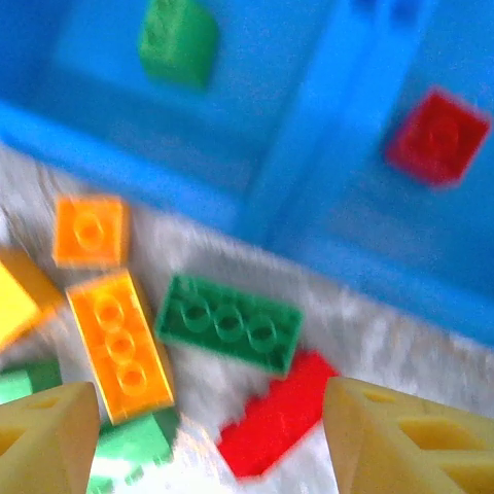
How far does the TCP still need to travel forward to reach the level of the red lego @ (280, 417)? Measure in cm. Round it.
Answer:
6
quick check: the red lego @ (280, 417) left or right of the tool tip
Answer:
right
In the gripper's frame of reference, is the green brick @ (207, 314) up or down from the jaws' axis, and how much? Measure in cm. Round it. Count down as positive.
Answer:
4
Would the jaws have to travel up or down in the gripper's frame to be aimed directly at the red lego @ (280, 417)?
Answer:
down
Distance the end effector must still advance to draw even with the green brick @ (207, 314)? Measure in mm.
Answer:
88
